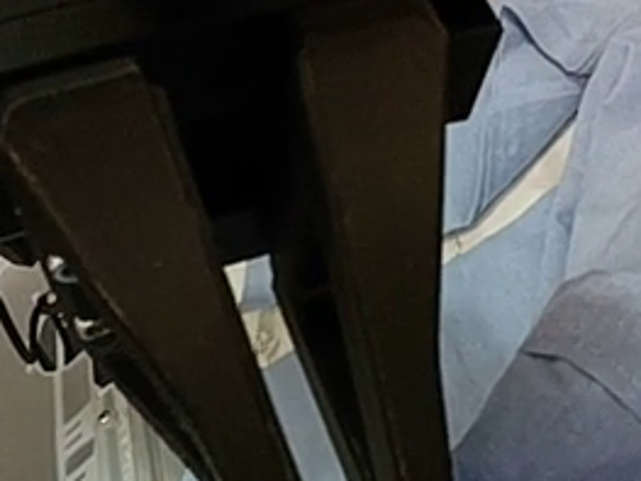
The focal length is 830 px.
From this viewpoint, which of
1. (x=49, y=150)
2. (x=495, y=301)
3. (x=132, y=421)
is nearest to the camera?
(x=49, y=150)

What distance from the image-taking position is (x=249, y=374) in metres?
0.096

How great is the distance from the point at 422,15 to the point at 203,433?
0.060m

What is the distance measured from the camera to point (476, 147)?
0.380 meters

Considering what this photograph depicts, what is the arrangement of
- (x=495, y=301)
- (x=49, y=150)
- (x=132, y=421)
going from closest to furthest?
1. (x=49, y=150)
2. (x=495, y=301)
3. (x=132, y=421)

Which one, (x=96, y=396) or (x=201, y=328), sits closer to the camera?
(x=201, y=328)

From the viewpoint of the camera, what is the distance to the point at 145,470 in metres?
0.445

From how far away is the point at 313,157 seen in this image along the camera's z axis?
0.102 m

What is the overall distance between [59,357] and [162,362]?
20.16 inches

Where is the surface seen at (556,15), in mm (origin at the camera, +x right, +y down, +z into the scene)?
(111, -109, 378)

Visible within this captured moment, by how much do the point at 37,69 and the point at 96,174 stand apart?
0.016 meters

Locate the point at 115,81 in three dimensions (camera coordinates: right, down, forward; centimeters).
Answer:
(-2.5, -1.9, 9.8)

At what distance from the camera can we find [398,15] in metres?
0.107

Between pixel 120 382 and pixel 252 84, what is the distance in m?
0.053

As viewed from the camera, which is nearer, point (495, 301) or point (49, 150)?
point (49, 150)

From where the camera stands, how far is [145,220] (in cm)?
9.6

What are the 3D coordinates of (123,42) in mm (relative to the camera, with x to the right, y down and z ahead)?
(-24, -25, 100)

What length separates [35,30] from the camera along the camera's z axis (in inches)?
3.94

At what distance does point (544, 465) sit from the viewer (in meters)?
0.152

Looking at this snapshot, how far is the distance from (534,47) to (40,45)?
12.55 inches

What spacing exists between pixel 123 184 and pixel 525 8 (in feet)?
1.084

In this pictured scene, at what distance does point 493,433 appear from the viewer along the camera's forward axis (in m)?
0.156

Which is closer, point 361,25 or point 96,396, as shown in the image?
point 361,25
